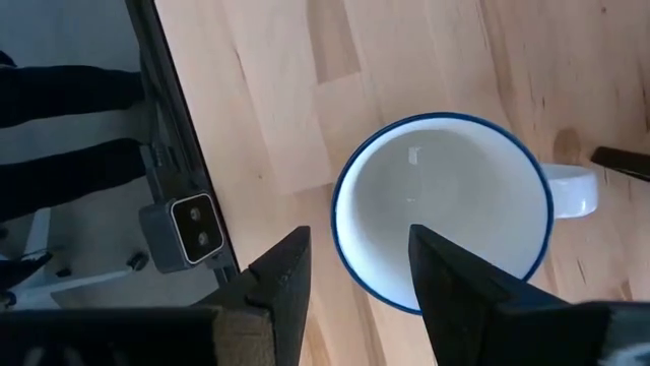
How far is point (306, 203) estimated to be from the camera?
0.247m

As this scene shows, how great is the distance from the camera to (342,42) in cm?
22.5

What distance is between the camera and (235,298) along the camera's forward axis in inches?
2.38

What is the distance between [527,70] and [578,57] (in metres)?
0.030

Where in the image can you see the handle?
[569, 191]

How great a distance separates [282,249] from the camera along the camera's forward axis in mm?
85

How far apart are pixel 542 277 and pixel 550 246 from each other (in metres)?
0.023

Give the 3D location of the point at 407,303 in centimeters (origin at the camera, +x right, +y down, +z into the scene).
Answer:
(3.2, 5.1, 13.8)

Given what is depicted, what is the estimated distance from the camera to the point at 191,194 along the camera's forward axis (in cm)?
23.6

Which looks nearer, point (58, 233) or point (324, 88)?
point (324, 88)

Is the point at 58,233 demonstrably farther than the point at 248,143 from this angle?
Yes

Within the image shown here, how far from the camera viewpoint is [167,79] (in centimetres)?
24.8

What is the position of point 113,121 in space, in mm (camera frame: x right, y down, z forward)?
(-771, -217, 1153)

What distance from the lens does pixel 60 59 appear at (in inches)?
48.93

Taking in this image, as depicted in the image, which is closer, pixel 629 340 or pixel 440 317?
pixel 629 340

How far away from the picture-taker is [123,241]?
1.230 metres

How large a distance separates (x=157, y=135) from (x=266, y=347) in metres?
0.226

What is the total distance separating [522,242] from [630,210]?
0.463 feet
